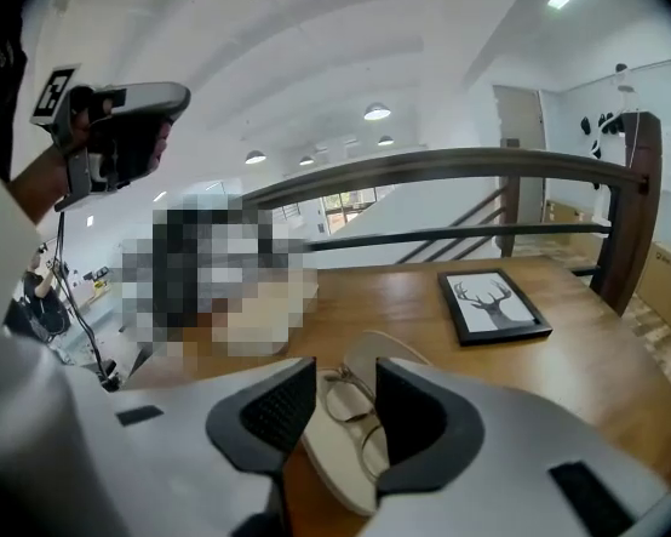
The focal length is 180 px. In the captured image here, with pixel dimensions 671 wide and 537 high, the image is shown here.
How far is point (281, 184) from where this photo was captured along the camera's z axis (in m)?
0.561

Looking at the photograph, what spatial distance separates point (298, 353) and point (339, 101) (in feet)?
17.809

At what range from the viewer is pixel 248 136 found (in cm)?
436.4

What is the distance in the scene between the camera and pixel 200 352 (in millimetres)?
329

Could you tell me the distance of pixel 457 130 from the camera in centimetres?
231.6

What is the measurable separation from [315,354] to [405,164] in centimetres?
47.8

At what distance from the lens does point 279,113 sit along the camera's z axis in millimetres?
3718

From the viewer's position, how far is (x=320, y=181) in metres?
0.507

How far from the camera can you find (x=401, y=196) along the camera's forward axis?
1.807m

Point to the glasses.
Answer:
(355,412)

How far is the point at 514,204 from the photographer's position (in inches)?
50.72

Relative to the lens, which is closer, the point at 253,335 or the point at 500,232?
the point at 253,335

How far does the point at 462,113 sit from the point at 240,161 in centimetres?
592.0

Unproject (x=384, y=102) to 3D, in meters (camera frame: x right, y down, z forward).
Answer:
(1.149, -4.100, 3.486)

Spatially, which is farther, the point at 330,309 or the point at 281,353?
the point at 330,309

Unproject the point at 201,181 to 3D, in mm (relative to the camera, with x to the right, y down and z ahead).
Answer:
(-3845, -2458, 4332)

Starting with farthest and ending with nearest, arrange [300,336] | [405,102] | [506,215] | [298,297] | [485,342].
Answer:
1. [405,102]
2. [506,215]
3. [298,297]
4. [300,336]
5. [485,342]

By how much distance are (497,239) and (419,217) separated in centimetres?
95.9
